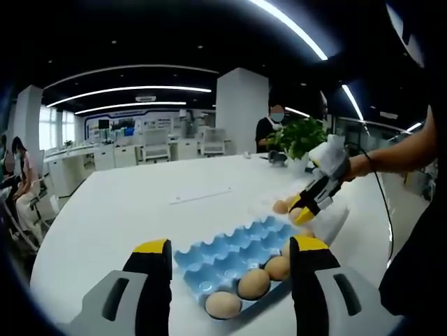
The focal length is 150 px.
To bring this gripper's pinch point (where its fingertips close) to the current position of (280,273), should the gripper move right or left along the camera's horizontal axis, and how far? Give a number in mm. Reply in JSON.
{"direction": "right", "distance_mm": 73}

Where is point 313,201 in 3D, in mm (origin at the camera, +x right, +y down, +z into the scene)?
(180, 64, 269)

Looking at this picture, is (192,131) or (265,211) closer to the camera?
(265,211)

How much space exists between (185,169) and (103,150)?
2072 mm

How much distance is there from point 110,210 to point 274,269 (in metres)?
0.463

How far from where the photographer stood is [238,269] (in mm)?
189

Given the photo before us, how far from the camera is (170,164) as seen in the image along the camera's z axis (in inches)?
37.31

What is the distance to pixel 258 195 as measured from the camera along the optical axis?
0.508 m

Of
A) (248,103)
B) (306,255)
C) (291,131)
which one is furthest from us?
(248,103)

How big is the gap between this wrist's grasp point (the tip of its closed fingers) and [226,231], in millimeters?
214

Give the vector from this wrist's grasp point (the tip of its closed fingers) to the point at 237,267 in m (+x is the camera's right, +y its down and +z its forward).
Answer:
(0.017, 0.100, 0.071)

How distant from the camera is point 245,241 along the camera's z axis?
9.97 inches

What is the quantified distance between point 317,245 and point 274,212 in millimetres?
272

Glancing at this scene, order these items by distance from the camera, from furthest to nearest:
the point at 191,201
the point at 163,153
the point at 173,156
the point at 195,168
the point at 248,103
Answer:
the point at 248,103 > the point at 173,156 > the point at 163,153 > the point at 195,168 > the point at 191,201

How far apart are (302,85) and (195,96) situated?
4.297 metres

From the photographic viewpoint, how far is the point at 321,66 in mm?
2263

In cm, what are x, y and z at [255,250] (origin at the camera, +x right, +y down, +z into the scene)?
(4.8, 13.8, 22.9)

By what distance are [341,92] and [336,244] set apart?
16.025 ft

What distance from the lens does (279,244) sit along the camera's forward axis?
0.798ft

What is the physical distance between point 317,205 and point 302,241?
0.701 ft

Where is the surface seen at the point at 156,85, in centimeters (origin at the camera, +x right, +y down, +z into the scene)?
(-226.7, -270.7, 377.1)

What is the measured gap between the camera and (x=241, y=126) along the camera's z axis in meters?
3.230

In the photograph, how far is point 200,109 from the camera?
6.179 meters

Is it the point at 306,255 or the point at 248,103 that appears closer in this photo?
the point at 306,255

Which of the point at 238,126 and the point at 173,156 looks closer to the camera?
the point at 173,156

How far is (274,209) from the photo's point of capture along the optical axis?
34.9 cm

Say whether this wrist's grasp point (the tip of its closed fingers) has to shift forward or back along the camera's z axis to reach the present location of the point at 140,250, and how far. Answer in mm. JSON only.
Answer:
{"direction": "back", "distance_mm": 43}
